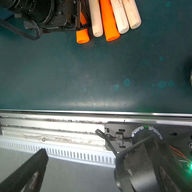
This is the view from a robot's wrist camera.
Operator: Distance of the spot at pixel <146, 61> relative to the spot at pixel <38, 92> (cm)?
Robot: 31.1 cm
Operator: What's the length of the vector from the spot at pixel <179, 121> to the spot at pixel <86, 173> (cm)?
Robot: 27.2 cm
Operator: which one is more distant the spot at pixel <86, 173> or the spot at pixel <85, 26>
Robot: The spot at pixel <86, 173>
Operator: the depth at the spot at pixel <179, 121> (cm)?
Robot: 23.2 cm
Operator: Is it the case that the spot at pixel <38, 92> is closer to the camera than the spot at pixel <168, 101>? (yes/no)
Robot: No
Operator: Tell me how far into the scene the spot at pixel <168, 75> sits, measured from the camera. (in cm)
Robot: 23.1 cm
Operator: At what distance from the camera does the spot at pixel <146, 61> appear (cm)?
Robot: 24.0 cm
